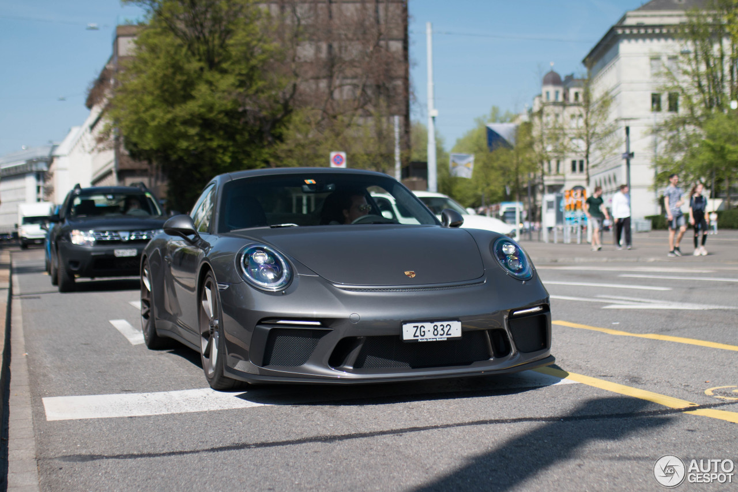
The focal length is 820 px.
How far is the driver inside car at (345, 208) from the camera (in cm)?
555.1
